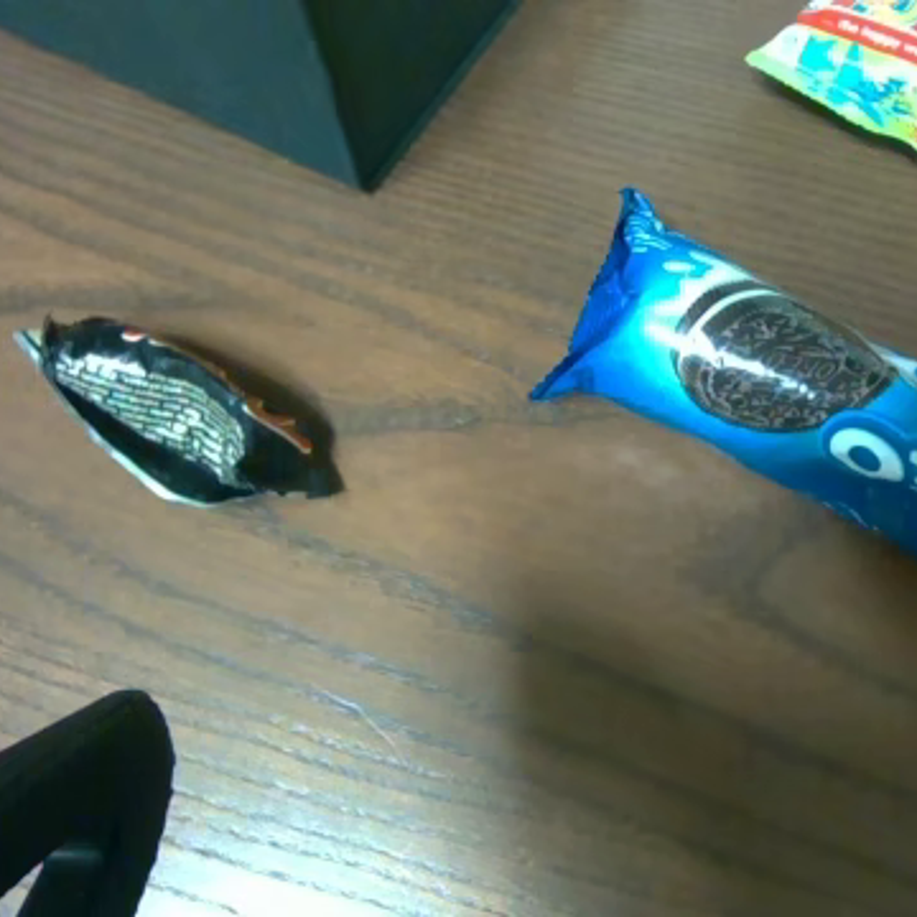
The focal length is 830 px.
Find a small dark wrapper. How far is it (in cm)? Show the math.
Position in the image: (192, 434)
Opposite edges: (17, 338), (308, 495)
Size in the image = sqrt((308 - 17)^2 + (495 - 338)^2) = 331 px
True size: about 8.3 cm
Depth = focal length * true size / size in the image = 830 * 8.3 / 331 = 20.8 cm
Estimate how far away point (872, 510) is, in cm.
18.5
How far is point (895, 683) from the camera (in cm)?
19.5
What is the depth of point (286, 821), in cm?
18.4
